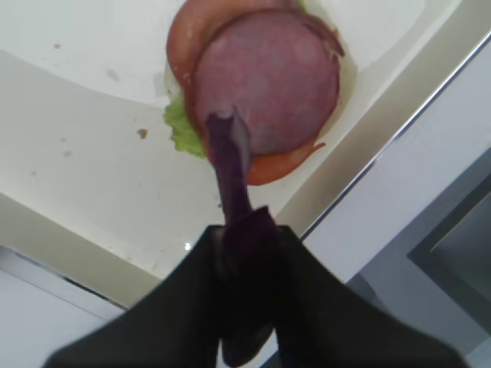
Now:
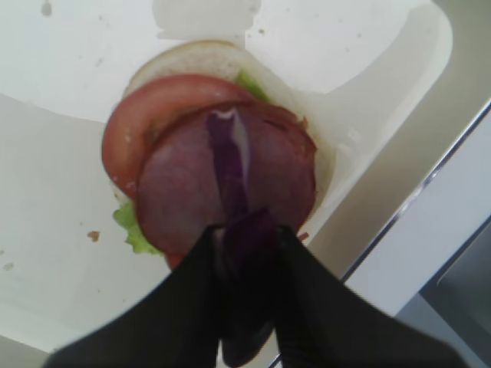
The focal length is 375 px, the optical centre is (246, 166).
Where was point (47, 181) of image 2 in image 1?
[110, 78]
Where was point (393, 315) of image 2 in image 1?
[390, 238]
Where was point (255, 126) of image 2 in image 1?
[296, 28]
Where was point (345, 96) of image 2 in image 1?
[369, 26]
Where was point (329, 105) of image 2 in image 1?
[355, 32]
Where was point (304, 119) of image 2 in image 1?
[335, 30]
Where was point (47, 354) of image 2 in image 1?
[88, 240]
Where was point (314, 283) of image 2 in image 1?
on the gripper
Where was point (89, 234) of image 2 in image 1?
[138, 132]
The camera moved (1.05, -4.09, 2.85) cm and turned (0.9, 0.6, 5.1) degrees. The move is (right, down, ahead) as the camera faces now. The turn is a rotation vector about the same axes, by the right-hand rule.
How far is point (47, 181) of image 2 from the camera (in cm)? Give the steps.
Match in image 1: (110, 78)
Lens distortion: small
With the camera's turn undone = (110, 78) rotated by (-0.9, -0.6, -5.1) degrees = (99, 96)
Parallax in y = 96 - 181 = -85 px
Pixels from centre = 96 - 166 = -70 px
Depth = (focal length × move down - pixels from centre × move ahead) / parallax = (375 × (-4.09) - (-70) × 2.85) / (-85) = (-1533.75 - (-199.5)) / (-85) = -1334.25 / (-85) = 15.7 cm
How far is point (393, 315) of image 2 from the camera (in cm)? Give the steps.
Match in image 1: (390, 238)
Lens distortion: small
With the camera's turn undone = (390, 238) rotated by (-0.9, -0.6, -5.1) degrees = (392, 231)
Parallax in y = 231 - 315 = -84 px
Pixels from centre = 231 - 166 = 65 px
Depth = (focal length × move down - pixels from centre × move ahead) / parallax = (375 × (-4.09) - 65 × 2.85) / (-84) = (-1533.75 - 185.25) / (-84) = -1719 / (-84) = 20.5 cm
